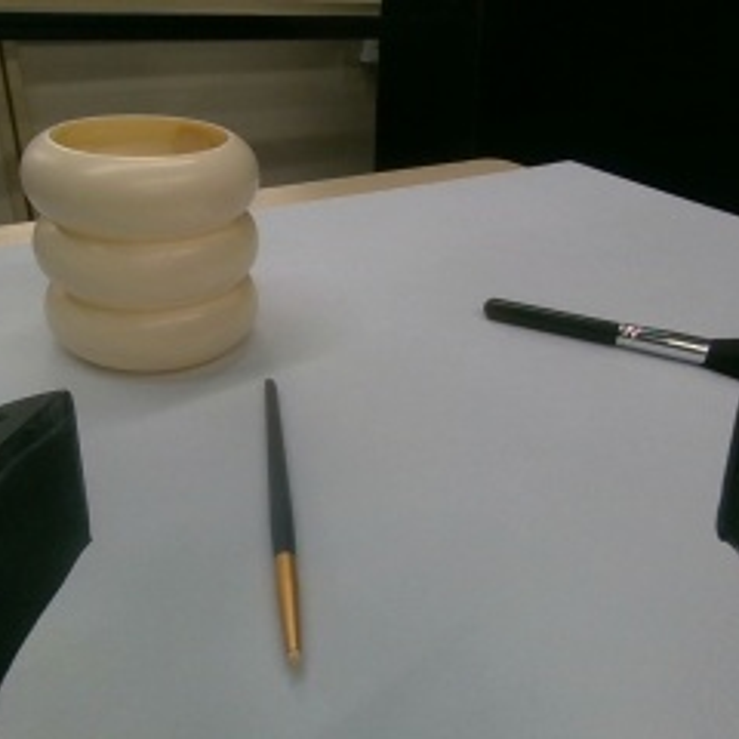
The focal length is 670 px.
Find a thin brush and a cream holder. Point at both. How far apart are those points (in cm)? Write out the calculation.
Thin brush: at (737, 358), depth ~ 34.1 cm
Cream holder: at (137, 180), depth ~ 26.4 cm
Gap in the image plane ~ 29.3 cm
Depth gap = 34.1 - 26.4 = 7.7 cm
Total distance = sqrt(gap in the image plane**2 + depth gap**2) = sqrt(29.3**2 + 7.7**2) = 30.3 cm
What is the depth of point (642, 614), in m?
0.214
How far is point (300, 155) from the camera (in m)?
1.878
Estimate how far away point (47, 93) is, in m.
1.384
